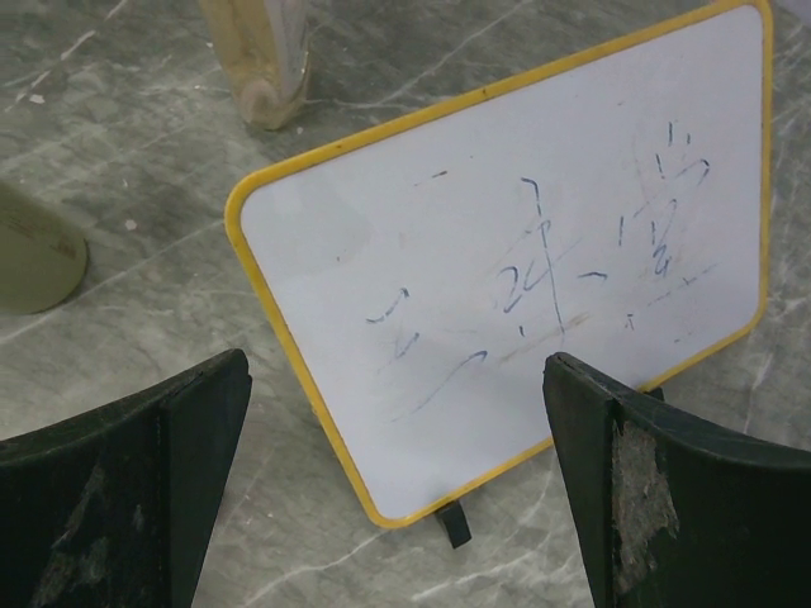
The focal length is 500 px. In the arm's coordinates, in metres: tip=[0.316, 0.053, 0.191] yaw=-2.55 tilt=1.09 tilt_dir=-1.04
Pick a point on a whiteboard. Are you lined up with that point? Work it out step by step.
Whiteboard: at (573, 208)
Going straight down, the gripper lands at: (385, 375)
Error right in the image ~ 0.095 m
Error up in the image ~ 0.086 m
Image right, in the arm's axes = (cos(yaw), sin(yaw)) = (cos(-2.55), sin(-2.55)) = (-0.830, -0.558)
Image up, in the arm's axes = (-sin(yaw), cos(yaw)) = (0.558, -0.830)
Move = error right * image right + error up * image up = 0.095 * (-0.830, -0.558) + 0.086 * (0.558, -0.830) = (-0.031, -0.124) m
Target = tip + move = (0.316, 0.053) + (-0.031, -0.124) = (0.285, -0.071) m
Length of the move = sqrt((-0.031)**2 + (-0.124)**2) = 0.128 m
Lined up (within 0.02 m)? 0.128 >= 0.02, so no
